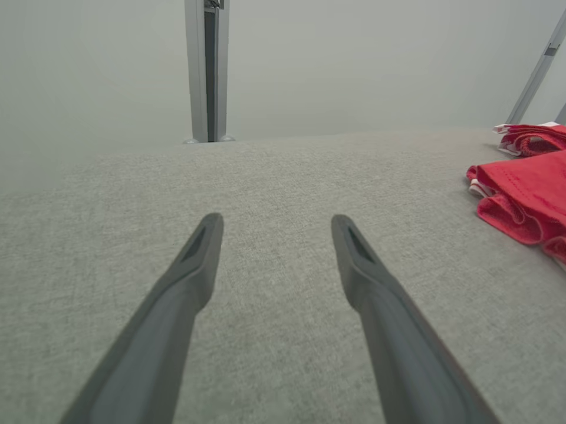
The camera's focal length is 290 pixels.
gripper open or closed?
open
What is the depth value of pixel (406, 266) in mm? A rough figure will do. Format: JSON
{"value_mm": 161}
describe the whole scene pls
Two dark grey gripper fingers reach in from the bottom over a mostly empty, speckled grey surface. Folded red cloth with some white showing sits at the right edge, partly cut off. Behind the surface there's a pale wall, with a metal upright left of center and a slanted metal bar at the top right.
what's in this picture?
A wrist camera view of two grey gripper fingers over a plain grey surface, with folded red fabric at the right edge and a pale wall behind.
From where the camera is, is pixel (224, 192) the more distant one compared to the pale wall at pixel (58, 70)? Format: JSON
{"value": false}
